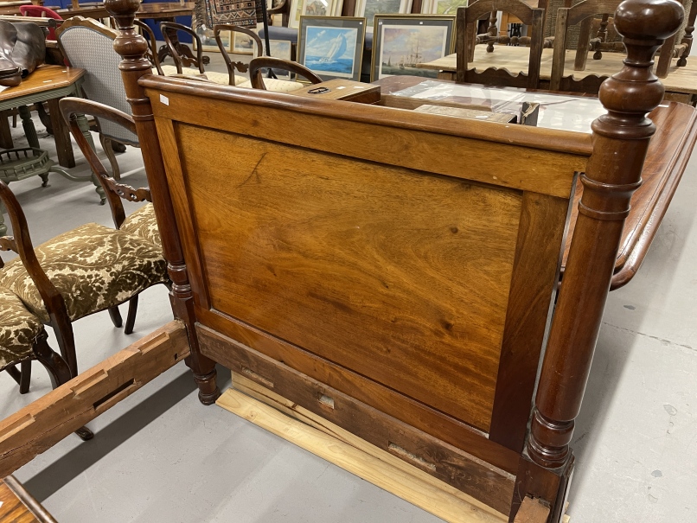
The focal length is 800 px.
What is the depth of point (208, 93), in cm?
225.0
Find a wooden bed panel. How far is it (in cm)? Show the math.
Position in the image: (359, 262)
Edges: (185, 174), (501, 334)
Size in pixels = sqrt((501 - 185)**2 + (334 - 174)**2) = 354 px
Real size ~ 98.8 cm
Depth = focal length * real size / size in pixels = 800 * 98.8 / 354 = 223.3 cm
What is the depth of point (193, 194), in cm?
247.4
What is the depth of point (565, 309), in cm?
198.9
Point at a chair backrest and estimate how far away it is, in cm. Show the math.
Position in the image: (92, 156)
Edges: (81, 98), (124, 218)
Size in pixels = sqrt((124 - 81)**2 + (218 - 98)**2) = 127 px
Real size ~ 45.4 cm
Depth = focal length * real size / size in pixels = 800 * 45.4 / 127 = 286.0 cm
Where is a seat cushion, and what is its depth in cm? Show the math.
Position in the image: (276, 85)
Edges: (237, 86), (303, 86)
Size in pixels = 303 - 237 = 66 px
Real size ~ 41.0 cm
Depth = focal length * real size / size in pixels = 800 * 41.0 / 66 = 497.0 cm
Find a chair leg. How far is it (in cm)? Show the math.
Position in the image: (56, 373)
Edges: (39, 334), (88, 438)
Size in pixels = sqrt((88 - 39)**2 + (438 - 334)**2) = 115 px
Real size ~ 37.4 cm
Depth = focal length * real size / size in pixels = 800 * 37.4 / 115 = 260.2 cm
